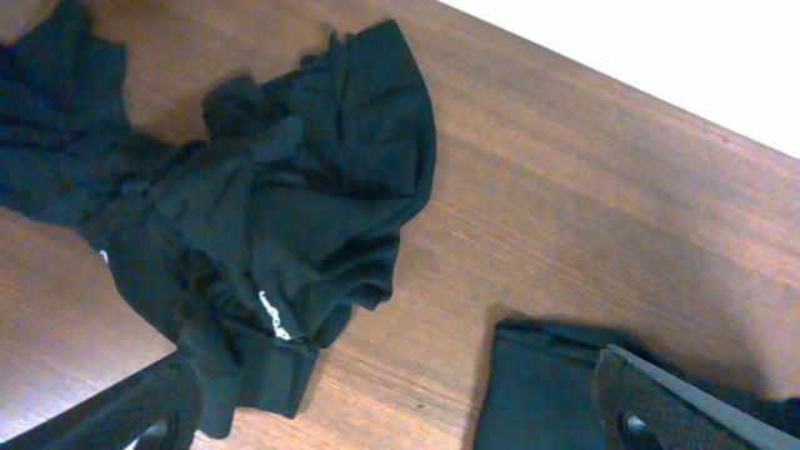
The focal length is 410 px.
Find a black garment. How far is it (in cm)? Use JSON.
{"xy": [243, 223], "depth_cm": 31.2}
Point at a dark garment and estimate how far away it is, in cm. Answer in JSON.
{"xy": [540, 414], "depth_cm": 39.0}
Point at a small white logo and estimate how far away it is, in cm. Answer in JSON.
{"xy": [281, 333], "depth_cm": 33.9}
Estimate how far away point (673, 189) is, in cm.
44.5
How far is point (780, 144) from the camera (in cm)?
45.3
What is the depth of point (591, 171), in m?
0.44
